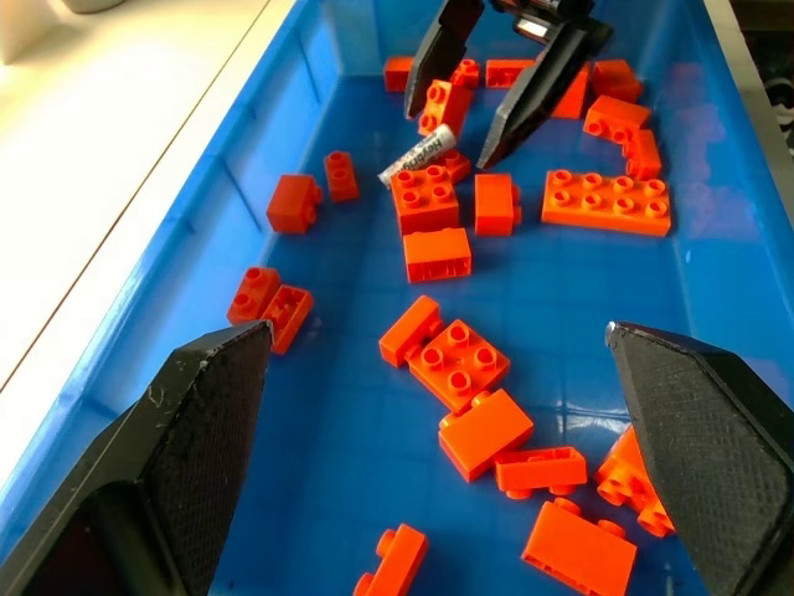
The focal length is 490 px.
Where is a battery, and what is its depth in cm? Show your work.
Location: (414, 157)
Edge pixels: (383, 183), (452, 132)
Size in pixels = √((452 − 383)² + (183 − 132)²) = 86 px
Actual size ≈ 4.5 cm
Distance = focal length × actual size ÷ size in pixels = 490 × 4.5 ÷ 86 = 25.6 cm
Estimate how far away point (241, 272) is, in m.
0.234
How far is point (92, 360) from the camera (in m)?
0.159
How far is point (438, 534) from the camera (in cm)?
17.2
